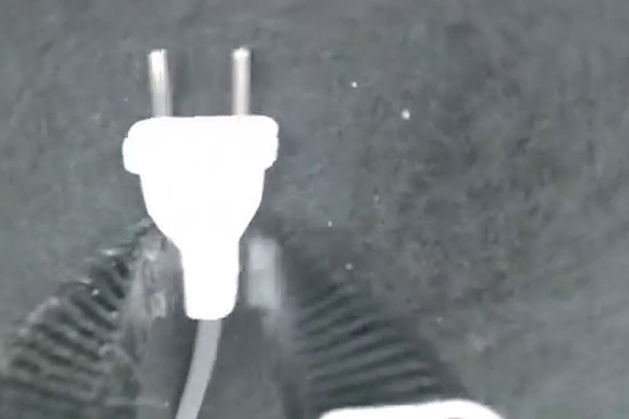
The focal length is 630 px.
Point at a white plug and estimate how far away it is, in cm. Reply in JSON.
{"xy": [201, 166], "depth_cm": 10.8}
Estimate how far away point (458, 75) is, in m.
0.114
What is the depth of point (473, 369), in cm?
14.1
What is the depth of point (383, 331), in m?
0.094
